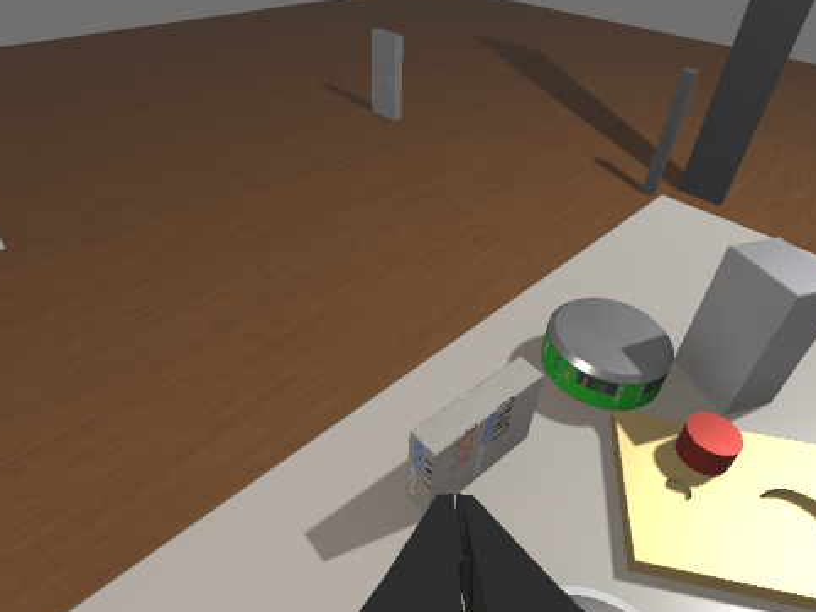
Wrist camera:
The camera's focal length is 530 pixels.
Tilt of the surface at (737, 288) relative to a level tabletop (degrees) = 90
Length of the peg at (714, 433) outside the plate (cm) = 2.0
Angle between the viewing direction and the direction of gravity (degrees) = 49
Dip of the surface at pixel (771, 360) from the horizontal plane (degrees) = 90
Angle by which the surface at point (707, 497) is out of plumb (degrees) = 90
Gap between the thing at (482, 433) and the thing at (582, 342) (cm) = 4.6
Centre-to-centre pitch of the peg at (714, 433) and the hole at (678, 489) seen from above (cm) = 3.4
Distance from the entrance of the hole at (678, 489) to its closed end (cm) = 0.4
